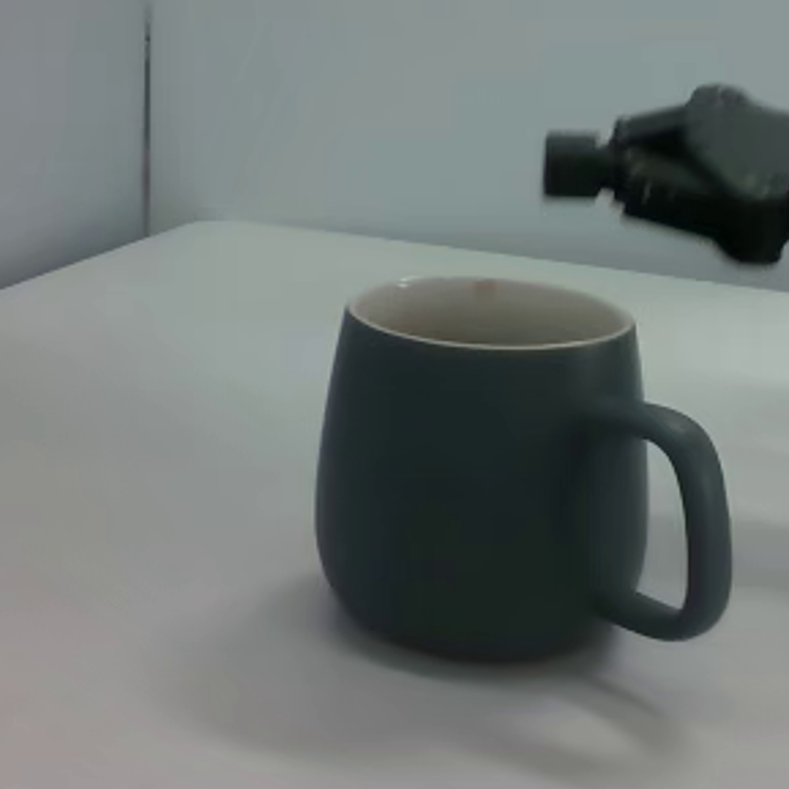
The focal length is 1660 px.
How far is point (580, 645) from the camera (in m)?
0.455
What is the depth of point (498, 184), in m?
0.935
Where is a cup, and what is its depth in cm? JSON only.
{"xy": [492, 465], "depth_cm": 43.2}
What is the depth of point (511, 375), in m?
0.430
